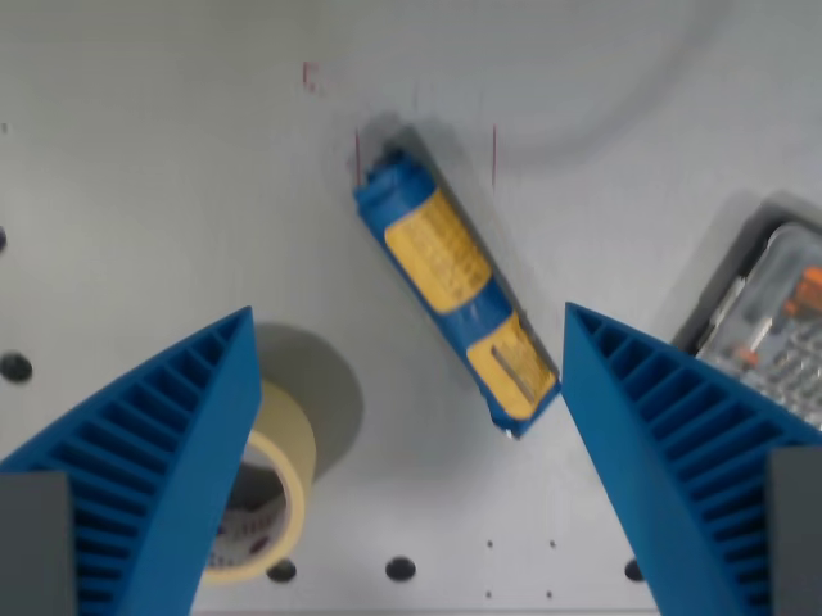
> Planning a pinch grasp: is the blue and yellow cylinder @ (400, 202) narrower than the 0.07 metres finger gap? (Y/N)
Y
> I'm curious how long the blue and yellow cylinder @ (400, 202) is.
approx. 0.147 metres
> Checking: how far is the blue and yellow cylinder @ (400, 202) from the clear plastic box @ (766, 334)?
approx. 0.191 metres
